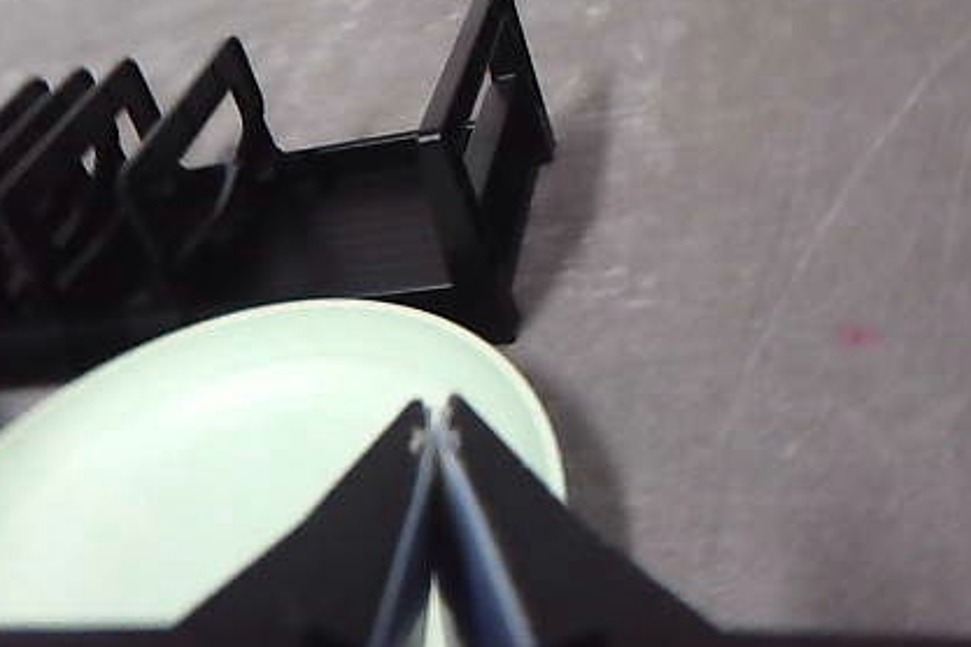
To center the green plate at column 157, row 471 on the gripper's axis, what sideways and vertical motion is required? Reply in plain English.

Pointing the fingers straight at the green plate calls for a shift of 9.0 cm left and 12.5 cm down.

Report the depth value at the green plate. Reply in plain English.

The distance between the lens and the green plate is 33.8 cm.

